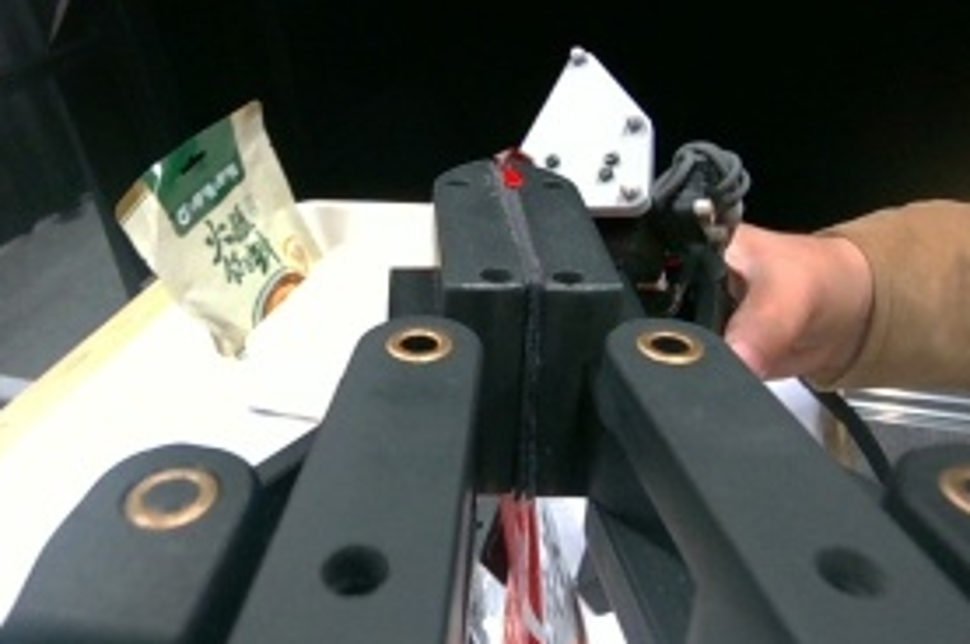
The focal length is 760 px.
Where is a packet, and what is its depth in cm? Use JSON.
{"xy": [208, 215], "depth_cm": 49.0}
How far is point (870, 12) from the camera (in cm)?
88.9
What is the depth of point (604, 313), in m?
0.09
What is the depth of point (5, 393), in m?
1.73
